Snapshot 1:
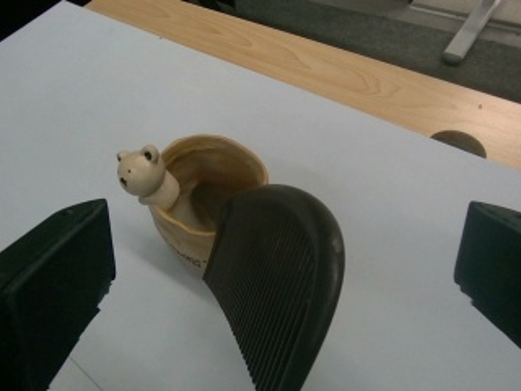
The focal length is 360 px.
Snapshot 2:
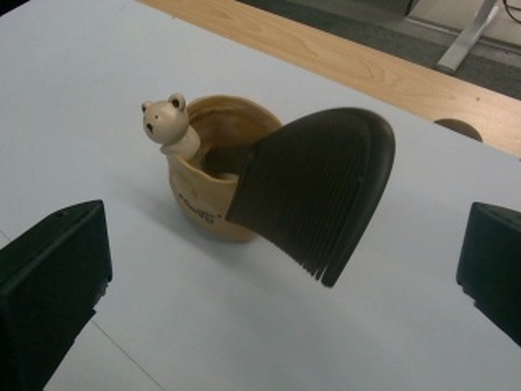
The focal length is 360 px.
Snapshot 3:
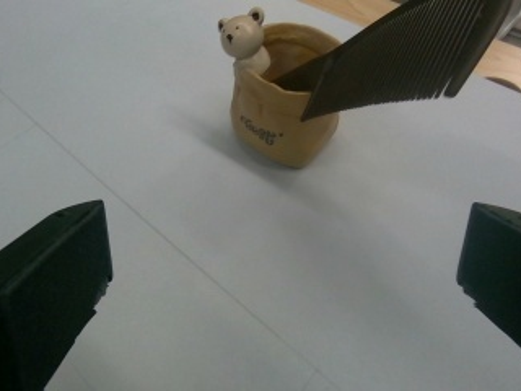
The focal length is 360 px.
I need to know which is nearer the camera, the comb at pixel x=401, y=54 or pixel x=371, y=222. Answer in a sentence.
In the comparison between the comb at pixel x=401, y=54 and pixel x=371, y=222, the closer to the camera is the comb at pixel x=401, y=54.

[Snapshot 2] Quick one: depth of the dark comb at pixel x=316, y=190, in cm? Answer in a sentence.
The dark comb at pixel x=316, y=190 has a depth from the camera of 10.9 cm.

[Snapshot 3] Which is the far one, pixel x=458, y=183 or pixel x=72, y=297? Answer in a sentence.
Of pixel x=458, y=183 and pixel x=72, y=297, the more distant from the viewpoint is pixel x=458, y=183.

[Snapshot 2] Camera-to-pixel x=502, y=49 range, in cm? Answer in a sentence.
The range from the camera to pixel x=502, y=49 is 144.8 cm.

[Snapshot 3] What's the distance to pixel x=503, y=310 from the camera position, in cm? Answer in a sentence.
Pixel x=503, y=310 lies at roughly 8.1 cm from the camera.

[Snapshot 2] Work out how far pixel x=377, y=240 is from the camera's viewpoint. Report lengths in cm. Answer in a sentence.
Along the camera's viewing axis, pixel x=377, y=240 is 26.2 cm out.

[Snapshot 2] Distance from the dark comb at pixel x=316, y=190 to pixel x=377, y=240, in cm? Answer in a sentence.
From pixel x=377, y=240 to the dark comb at pixel x=316, y=190 it is 17.2 cm.

